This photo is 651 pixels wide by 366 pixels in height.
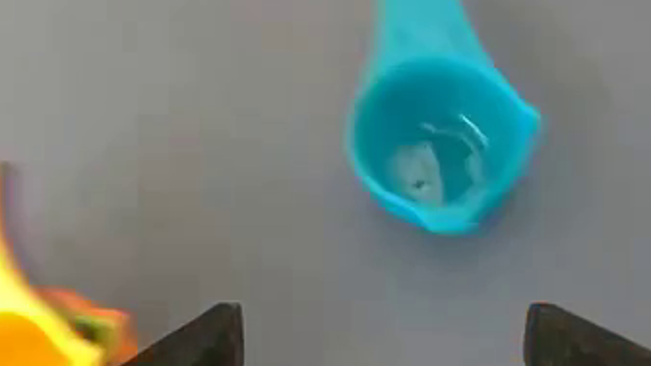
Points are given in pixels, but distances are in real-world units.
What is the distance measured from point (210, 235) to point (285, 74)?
81mm

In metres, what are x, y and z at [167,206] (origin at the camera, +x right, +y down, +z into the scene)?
(-0.066, 0.010, 0.264)

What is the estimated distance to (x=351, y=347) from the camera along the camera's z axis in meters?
0.23

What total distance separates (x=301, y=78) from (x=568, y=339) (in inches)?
8.29

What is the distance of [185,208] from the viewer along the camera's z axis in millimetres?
263

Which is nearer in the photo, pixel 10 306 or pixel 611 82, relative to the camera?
pixel 10 306

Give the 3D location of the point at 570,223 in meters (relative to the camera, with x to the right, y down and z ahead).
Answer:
(0.093, 0.016, 0.237)

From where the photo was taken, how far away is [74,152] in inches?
11.17

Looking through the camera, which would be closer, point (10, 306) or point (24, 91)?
point (10, 306)

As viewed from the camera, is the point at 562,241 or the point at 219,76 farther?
the point at 219,76

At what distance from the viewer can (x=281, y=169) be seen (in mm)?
264

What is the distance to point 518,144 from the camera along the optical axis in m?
0.23

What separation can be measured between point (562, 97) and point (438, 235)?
0.260ft

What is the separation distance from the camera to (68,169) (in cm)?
28.0

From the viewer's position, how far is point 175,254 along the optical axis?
0.26 meters

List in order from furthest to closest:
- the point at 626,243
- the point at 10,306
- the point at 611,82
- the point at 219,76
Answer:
the point at 219,76, the point at 611,82, the point at 626,243, the point at 10,306

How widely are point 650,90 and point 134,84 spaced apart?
224 mm

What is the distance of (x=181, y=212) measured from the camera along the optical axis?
0.26 meters

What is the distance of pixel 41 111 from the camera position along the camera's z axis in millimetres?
297

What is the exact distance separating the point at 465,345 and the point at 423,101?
0.10 m

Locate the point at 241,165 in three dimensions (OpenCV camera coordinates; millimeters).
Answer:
(-36, -7, 268)

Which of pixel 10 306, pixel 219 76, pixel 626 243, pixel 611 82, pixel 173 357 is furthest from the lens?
pixel 219 76

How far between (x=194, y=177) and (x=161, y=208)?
1.9 cm
